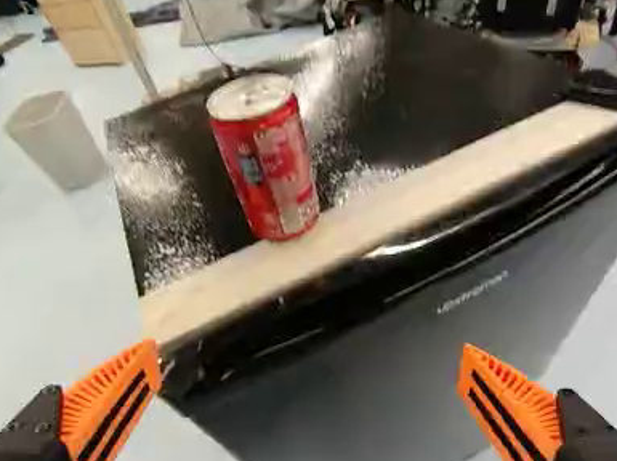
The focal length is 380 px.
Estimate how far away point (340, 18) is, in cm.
210.1
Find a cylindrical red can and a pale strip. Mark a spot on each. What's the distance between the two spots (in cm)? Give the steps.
Cylindrical red can: pixel (255, 109), depth ≈ 22.9 cm
Pale strip: pixel (258, 272), depth ≈ 28.4 cm
Difference across the image ≈ 9.8 cm
Depth difference = 28.4 - 22.9 = 5.5 cm
Total distance = √(difference across the image² + depth difference²) = √(9.8² + 5.5²) = 11.2 cm
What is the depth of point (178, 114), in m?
0.486
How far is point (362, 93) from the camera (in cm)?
43.3
